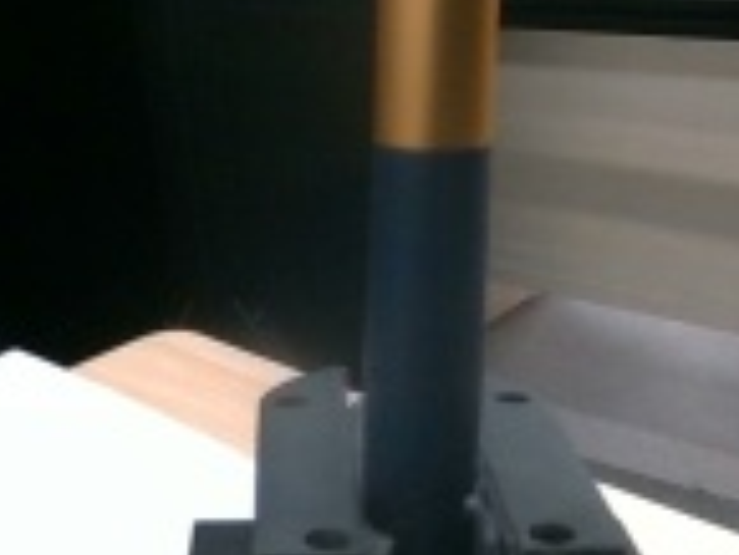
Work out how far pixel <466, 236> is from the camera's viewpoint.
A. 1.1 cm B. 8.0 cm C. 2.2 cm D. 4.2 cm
B
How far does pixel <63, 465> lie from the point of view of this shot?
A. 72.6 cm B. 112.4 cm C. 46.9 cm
C
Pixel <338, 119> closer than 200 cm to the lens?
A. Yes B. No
A
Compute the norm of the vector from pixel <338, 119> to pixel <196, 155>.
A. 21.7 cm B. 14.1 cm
A
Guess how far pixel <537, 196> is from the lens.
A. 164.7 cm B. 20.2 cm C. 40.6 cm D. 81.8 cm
A
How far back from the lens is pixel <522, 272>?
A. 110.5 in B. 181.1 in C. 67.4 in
C
